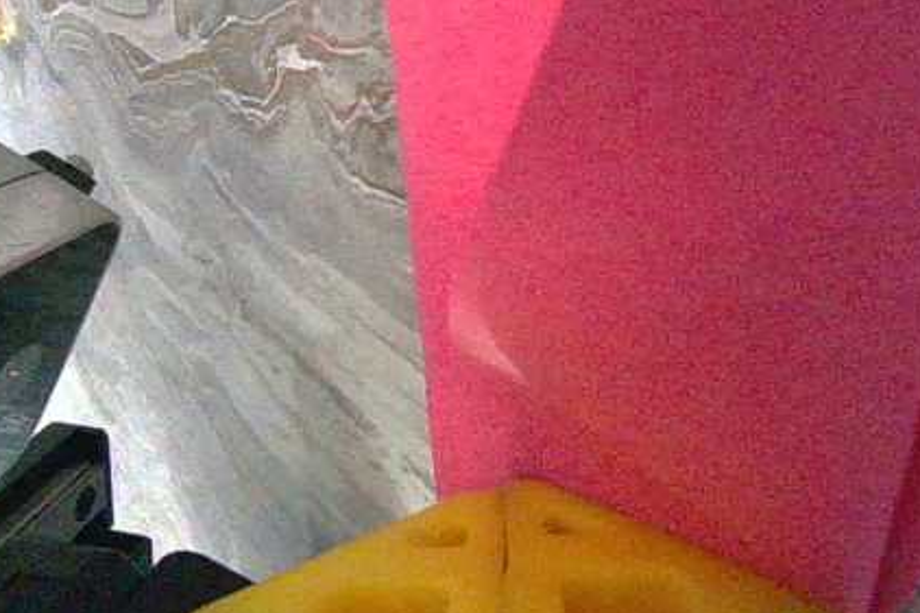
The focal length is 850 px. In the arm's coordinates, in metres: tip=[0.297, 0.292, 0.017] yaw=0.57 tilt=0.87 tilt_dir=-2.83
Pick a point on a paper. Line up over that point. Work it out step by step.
Paper: pixel (735, 121)
Where the gripper would land: (530, 517)
Offset right in the image ~ 0.030 m
Offset up in the image ~ 0.049 m
Image right, in the arm's axes = (cos(yaw), sin(yaw)) = (cos(0.57), sin(0.57)) = (0.842, 0.540)
Image up, in the arm's axes = (-sin(yaw), cos(yaw)) = (-0.540, 0.842)
Move = offset right * image right + offset up * image up = 0.030 * (0.842, 0.540) + 0.049 * (-0.540, 0.842) = (-0.001, 0.057) m
New position = tip + move = (0.297, 0.292) + (-0.001, 0.057) = (0.296, 0.349) m
Distance to move = sqrt((-0.001)**2 + 0.057**2) = 0.057 m
Lined up before moving (within 0.02 m)? 0.057 >= 0.02, so no
